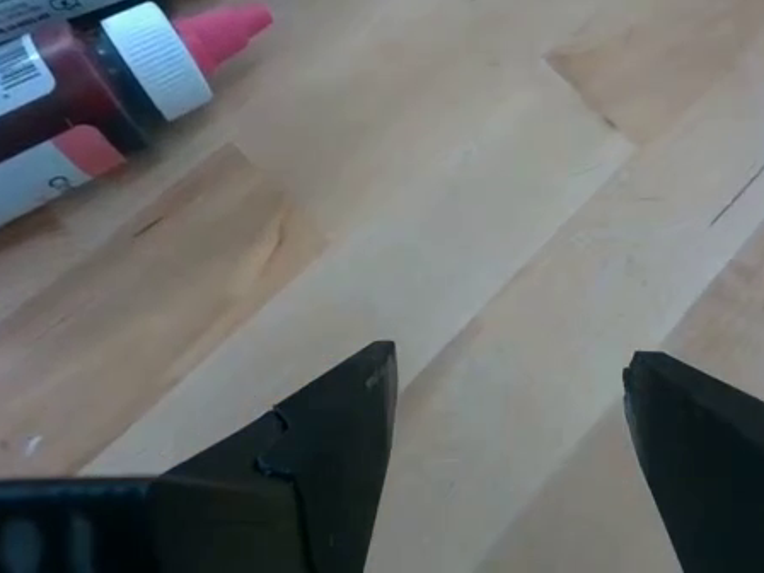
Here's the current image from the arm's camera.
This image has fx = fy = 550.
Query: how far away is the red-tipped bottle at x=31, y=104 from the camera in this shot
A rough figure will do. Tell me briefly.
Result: Depth: 12 centimetres.
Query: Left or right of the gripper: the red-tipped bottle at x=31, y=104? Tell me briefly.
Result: Left, as far as I can tell.
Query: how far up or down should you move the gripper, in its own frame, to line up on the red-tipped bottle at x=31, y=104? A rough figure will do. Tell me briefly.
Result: Moving 5 centimetres up aligns it.
